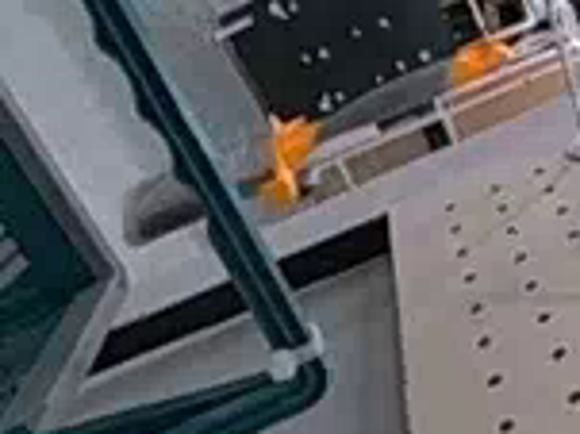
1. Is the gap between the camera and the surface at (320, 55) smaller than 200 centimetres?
Nope
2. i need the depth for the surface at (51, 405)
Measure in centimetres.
That's 32.2 centimetres.
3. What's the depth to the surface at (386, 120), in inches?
Looks like 18.5 inches.
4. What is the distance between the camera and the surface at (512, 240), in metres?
That's 0.424 metres.
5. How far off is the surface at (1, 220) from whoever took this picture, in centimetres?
Around 40.3 centimetres.
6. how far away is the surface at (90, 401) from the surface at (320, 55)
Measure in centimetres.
Roughly 415.5 centimetres in a straight line.
